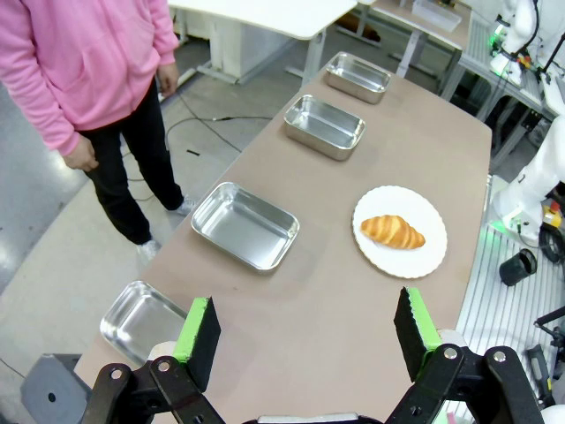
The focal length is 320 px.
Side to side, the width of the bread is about 0.066 metres.
